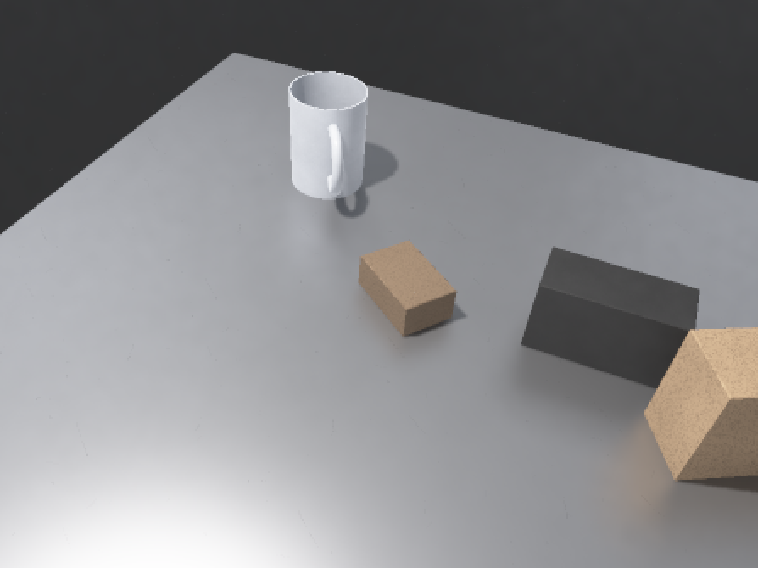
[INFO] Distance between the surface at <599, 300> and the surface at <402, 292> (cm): 15.0 centimeters
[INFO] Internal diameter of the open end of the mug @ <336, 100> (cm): 7.1 centimeters
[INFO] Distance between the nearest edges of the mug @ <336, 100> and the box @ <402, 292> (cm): 8.3 centimeters
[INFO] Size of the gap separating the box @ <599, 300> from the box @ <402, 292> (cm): 6.1 centimeters
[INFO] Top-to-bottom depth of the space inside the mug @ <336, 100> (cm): 9.0 centimeters
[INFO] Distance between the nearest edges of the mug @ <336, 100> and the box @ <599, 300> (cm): 19.9 centimeters
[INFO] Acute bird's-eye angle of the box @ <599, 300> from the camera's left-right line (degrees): 22°
